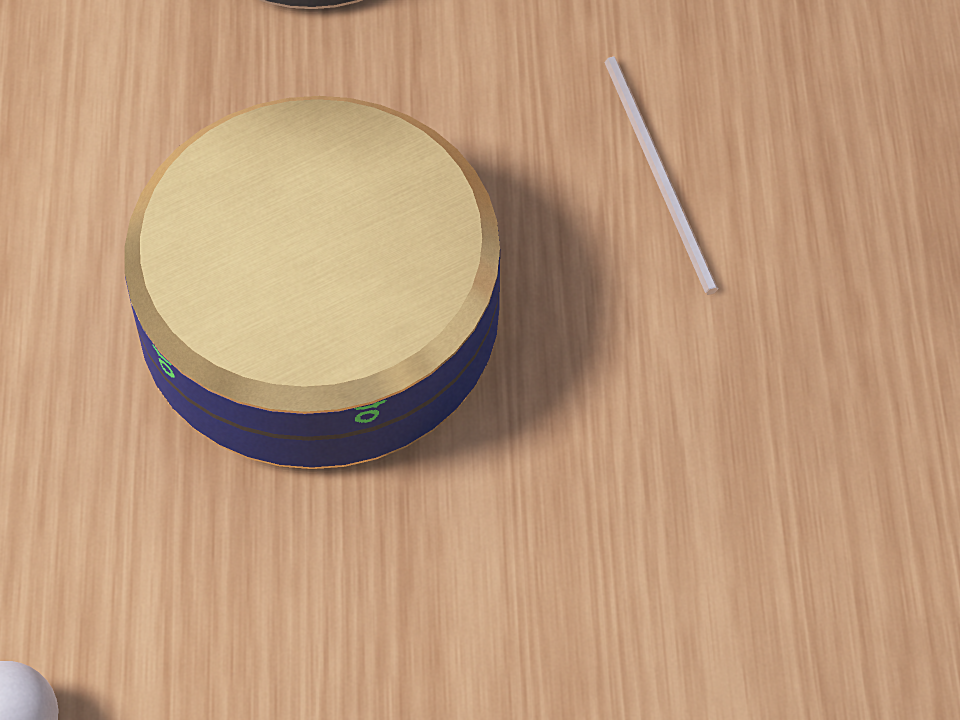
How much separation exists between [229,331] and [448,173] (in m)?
0.064

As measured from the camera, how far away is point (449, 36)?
59.5 cm

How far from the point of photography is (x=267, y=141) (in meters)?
0.536

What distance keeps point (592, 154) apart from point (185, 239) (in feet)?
0.365

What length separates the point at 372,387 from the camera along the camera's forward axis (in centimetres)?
50.5

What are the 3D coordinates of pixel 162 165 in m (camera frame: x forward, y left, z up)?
(0.536, 0.073, 0.045)

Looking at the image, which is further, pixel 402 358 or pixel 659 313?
pixel 659 313

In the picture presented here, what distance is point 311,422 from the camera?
1.669ft

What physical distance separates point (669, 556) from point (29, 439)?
0.150 metres

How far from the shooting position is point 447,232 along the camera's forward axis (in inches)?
20.59

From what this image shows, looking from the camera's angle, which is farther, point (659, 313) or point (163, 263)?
point (659, 313)

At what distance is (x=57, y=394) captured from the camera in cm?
54.2

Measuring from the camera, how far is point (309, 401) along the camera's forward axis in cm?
50.4

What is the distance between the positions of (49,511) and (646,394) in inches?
5.51

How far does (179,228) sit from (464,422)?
0.260 ft

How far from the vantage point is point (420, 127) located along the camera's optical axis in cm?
53.9

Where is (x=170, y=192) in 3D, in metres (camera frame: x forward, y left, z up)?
(0.528, 0.070, 0.038)

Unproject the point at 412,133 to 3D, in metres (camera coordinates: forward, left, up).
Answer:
(0.537, 0.016, 0.052)

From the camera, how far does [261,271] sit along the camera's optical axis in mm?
518

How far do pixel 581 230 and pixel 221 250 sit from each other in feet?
0.309
